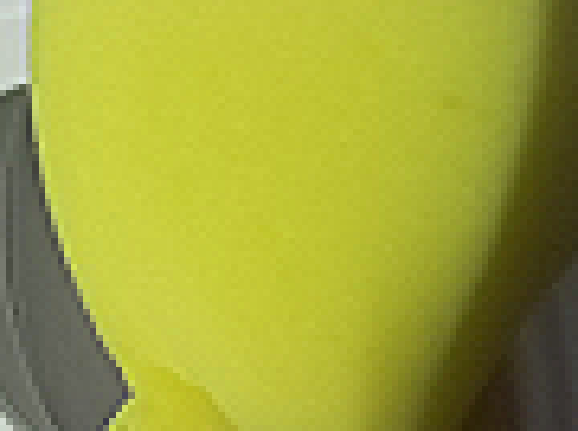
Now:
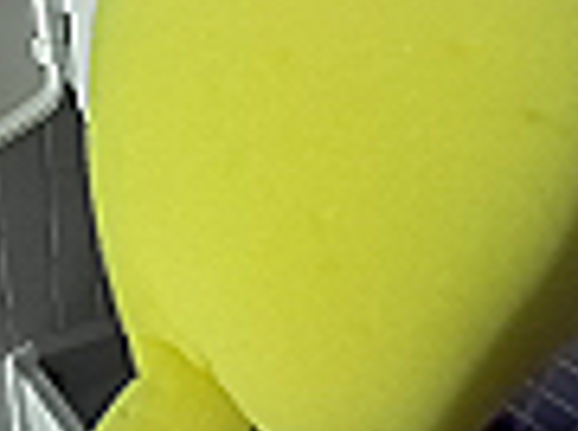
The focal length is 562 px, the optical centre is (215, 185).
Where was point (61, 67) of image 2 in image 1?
out of view
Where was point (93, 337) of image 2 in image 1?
out of view
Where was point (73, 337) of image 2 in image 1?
out of view
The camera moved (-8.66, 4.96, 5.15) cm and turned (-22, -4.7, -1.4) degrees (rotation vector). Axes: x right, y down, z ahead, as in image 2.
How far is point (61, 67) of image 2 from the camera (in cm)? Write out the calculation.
Same point in image 1: out of view, so can't triangulate
Depth: about 43.0 cm
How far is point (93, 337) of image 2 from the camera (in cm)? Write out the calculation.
Same point in image 1: out of view, so can't triangulate
Depth: about 102.0 cm
